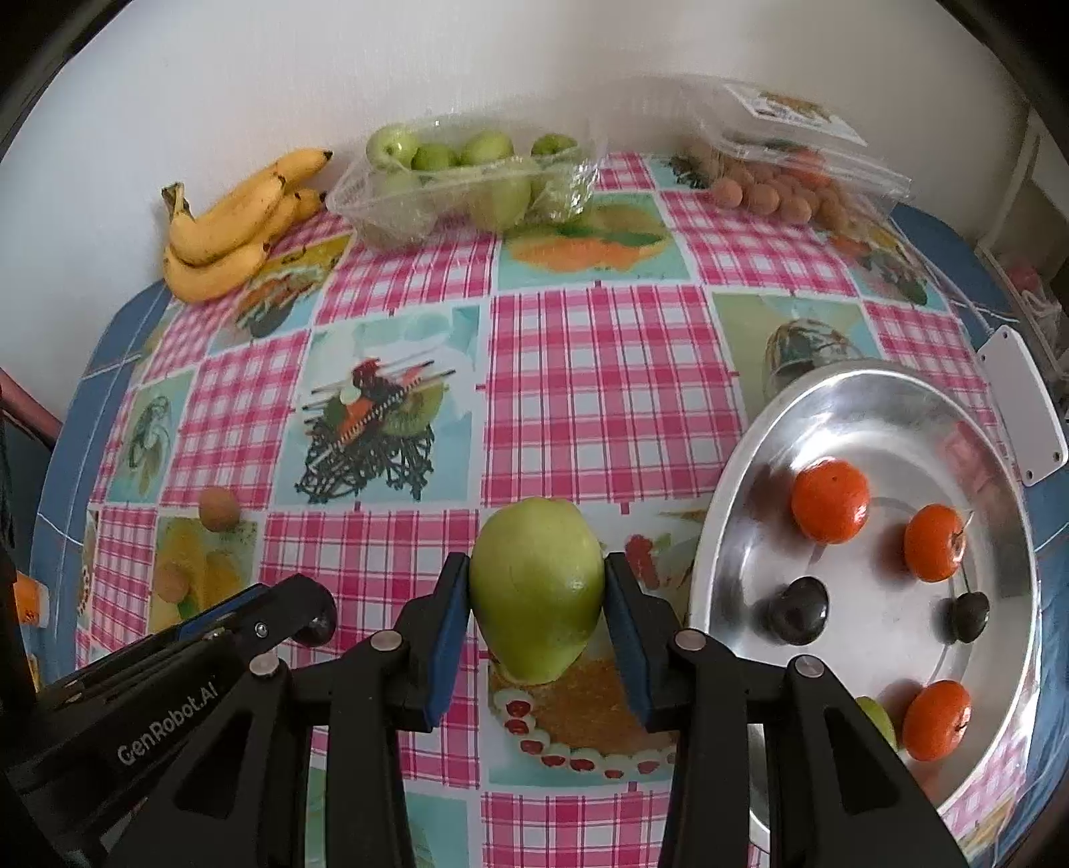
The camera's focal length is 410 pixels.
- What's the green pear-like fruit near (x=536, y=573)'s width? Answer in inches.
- 1.4 inches
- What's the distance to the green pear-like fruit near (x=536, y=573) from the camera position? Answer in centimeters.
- 9.9 centimeters
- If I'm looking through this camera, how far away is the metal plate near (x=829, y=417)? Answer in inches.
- 6.1 inches
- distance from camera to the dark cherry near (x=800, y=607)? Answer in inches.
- 4.9 inches
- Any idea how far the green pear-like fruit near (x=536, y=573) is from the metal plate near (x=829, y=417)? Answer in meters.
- 0.156 meters
